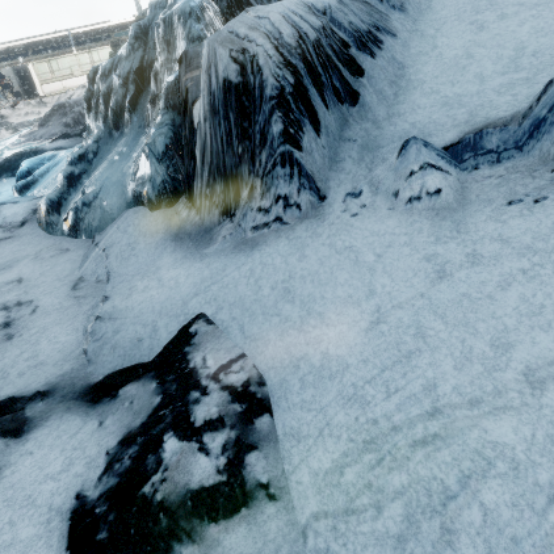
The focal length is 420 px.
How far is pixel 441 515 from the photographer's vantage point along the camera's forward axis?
263cm

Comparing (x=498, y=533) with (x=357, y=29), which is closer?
(x=498, y=533)

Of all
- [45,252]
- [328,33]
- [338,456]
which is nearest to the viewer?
[338,456]

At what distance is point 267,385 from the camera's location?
12.3 feet

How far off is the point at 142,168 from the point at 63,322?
326cm

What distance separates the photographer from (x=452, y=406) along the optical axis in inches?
119

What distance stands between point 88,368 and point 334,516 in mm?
3336

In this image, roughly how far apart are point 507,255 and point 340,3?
4.87 meters

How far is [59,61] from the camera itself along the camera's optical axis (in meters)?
34.4

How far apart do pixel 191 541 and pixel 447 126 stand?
4.92 metres

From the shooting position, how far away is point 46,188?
1180 centimetres

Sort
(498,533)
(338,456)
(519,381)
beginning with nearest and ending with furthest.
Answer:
(498,533) → (519,381) → (338,456)

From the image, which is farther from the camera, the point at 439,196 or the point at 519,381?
the point at 439,196

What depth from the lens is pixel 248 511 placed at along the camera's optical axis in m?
2.99

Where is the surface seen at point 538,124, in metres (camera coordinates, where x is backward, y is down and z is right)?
(-4.24, -1.46, 2.45)

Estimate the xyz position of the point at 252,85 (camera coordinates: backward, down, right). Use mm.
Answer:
(-5404, -2490, -338)

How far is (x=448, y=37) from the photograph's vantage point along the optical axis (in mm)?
6343

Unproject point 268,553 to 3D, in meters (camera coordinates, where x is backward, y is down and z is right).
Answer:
(-2.78, 1.80, -0.07)

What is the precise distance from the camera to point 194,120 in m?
6.29

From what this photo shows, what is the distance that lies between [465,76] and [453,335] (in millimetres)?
3896

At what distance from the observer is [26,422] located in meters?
4.08

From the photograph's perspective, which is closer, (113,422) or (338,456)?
(338,456)

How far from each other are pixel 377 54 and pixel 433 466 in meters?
5.60
